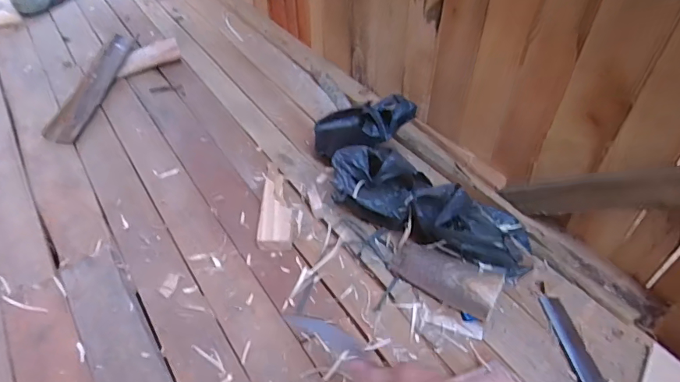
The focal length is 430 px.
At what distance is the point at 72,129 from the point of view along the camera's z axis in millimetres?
1005

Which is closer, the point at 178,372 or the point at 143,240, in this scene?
the point at 178,372

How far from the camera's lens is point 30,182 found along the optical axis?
898 mm

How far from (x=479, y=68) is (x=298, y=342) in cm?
56.7

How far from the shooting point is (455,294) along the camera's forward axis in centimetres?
69.7

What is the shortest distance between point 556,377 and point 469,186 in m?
0.367

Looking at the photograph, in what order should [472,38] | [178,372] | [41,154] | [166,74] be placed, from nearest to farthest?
[178,372] < [472,38] < [41,154] < [166,74]

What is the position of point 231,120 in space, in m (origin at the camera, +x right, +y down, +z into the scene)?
(-0.263, -0.172, 1.054)

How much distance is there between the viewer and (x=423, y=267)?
73.0 centimetres

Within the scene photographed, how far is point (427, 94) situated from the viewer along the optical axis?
922mm

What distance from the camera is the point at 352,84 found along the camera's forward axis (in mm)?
1120

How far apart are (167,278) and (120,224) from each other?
0.563 ft

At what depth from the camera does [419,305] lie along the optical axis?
703mm

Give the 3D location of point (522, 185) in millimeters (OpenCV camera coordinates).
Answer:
(336, -9, 799)

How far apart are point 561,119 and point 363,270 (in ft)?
1.325

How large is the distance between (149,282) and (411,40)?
671 mm

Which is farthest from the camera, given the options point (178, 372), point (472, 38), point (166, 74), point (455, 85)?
point (166, 74)

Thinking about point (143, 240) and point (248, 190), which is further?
point (248, 190)

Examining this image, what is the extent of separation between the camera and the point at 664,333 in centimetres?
65.0

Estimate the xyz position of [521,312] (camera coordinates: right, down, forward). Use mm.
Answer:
(290, 194, 694)

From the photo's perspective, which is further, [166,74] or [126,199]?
[166,74]

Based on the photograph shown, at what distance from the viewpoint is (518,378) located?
0.610 metres

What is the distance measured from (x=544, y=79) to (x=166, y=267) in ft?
2.315
